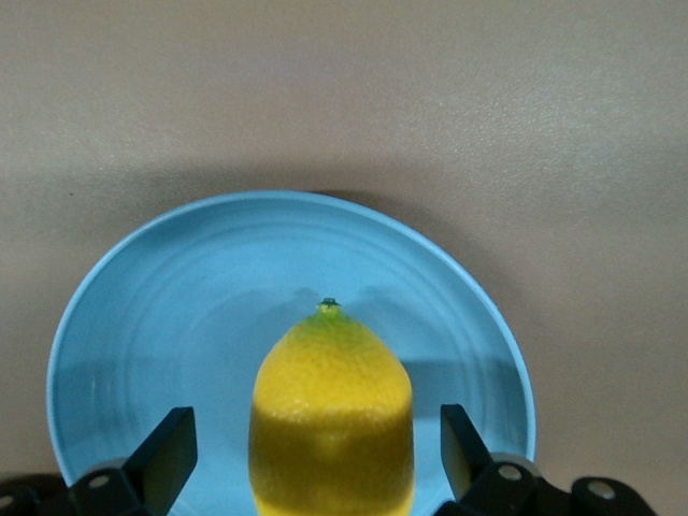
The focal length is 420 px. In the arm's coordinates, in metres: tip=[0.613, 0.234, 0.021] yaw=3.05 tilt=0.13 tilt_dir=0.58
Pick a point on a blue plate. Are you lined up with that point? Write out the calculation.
Blue plate: at (170, 325)
Spot straight below the gripper: (318, 411)
Error right in the image ≈ -0.069 m
Error up in the image ≈ 0.028 m
Image right, in the arm's axes = (cos(yaw), sin(yaw)) = (cos(3.05), sin(3.05)) = (-0.996, 0.091)
Image up, in the arm's axes = (-sin(yaw), cos(yaw)) = (-0.091, -0.996)
Move = error right × image right + error up × image up = -0.069 × (-0.996, 0.091) + 0.028 × (-0.091, -0.996) = (0.066, -0.034) m
Goal = tip + move = (0.613, 0.234) + (0.066, -0.034) = (0.679, 0.200) m
Length of the move = √(0.066² + (-0.034)²) = 0.074 m
Lined up (within 0.02 m)? 0.074 ≥ 0.02, so no
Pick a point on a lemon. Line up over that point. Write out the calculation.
Lemon: at (330, 434)
Spot straight below the gripper: (318, 411)
Error right in the image ≈ 0.009 m
Error up in the image ≈ 0.014 m (as if seen from straight overhead; perspective puts the point's pixel below the landing spot)
Image right, in the arm's axes = (cos(yaw), sin(yaw)) = (cos(3.05), sin(3.05)) = (-0.996, 0.091)
Image up, in the arm's axes = (-sin(yaw), cos(yaw)) = (-0.091, -0.996)
Move = error right × image right + error up × image up = 0.009 × (-0.996, 0.091) + 0.014 × (-0.091, -0.996) = (-0.010, -0.013) m
Goal = tip + move = (0.613, 0.234) + (-0.010, -0.013) = (0.603, 0.221) m
Length of the move = √((-0.010)² + (-0.013)²) = 0.016 m
Already lined up (within 0.02 m)? 0.016 < 0.02, so yes
